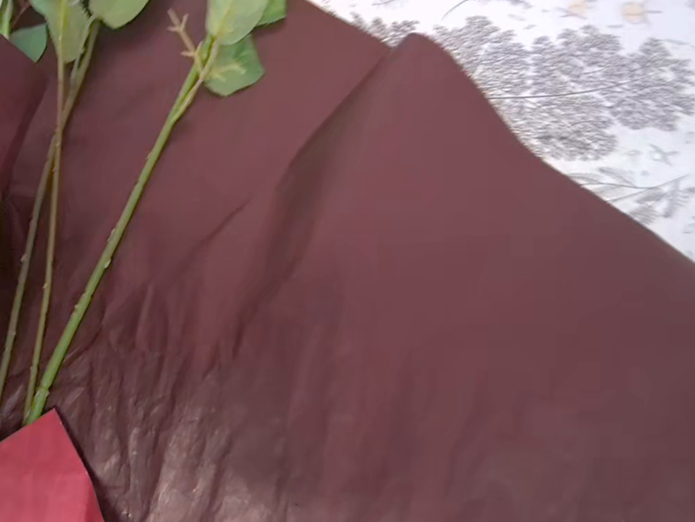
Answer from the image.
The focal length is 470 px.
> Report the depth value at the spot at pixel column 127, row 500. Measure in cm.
About 19.0 centimetres.
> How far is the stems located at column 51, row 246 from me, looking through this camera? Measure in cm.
About 22.7 centimetres.
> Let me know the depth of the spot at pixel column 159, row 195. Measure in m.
About 0.250 metres.
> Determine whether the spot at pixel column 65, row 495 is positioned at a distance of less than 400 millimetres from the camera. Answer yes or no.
Yes.
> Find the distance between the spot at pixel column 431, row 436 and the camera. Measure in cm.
About 22.5 centimetres.
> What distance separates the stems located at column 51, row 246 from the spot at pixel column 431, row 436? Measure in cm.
About 21.3 centimetres.
